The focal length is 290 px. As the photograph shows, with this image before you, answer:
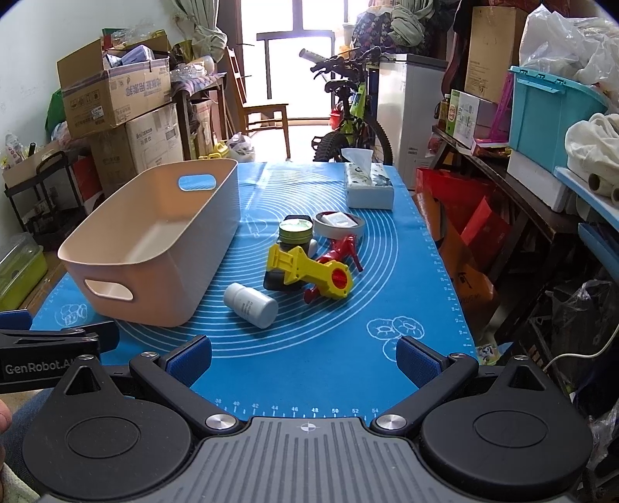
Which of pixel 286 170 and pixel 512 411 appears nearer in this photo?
pixel 512 411

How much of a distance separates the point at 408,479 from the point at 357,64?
163.8 cm

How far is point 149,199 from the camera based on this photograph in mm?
490

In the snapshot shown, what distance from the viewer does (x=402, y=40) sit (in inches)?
55.26

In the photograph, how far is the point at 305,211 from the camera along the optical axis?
554 millimetres

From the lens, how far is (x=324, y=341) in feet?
1.06

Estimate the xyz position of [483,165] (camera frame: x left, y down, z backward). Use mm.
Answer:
(-596, -364, -808)

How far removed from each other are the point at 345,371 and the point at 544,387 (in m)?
0.25

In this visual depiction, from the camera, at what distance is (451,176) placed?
1097 millimetres

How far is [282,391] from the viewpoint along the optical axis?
0.28 meters

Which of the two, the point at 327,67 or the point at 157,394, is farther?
the point at 327,67

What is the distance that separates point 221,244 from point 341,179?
14.96 inches

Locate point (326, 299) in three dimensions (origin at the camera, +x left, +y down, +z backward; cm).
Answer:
(-2.3, 3.5, -37.5)

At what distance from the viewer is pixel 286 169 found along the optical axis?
726mm

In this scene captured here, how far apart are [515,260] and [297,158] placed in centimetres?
178.9

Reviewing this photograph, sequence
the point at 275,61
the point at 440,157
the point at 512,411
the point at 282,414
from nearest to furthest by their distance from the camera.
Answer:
the point at 512,411 < the point at 282,414 < the point at 440,157 < the point at 275,61

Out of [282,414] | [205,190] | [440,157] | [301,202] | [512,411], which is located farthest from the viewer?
[440,157]

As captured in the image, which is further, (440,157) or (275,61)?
(275,61)

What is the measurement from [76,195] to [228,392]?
1225 mm

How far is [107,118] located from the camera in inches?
29.50

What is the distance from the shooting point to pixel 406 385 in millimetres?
277

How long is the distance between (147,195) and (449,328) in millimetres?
555

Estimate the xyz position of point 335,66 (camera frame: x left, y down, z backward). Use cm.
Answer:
(-14.0, -106.6, -121.6)
